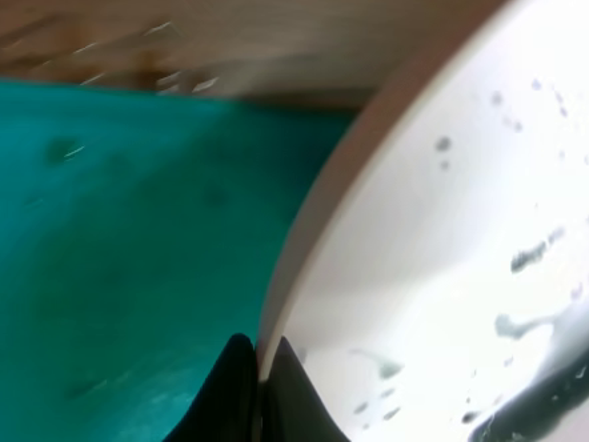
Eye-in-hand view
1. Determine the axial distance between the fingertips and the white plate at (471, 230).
1.5cm
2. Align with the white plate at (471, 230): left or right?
right
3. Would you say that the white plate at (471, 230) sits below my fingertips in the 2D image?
no
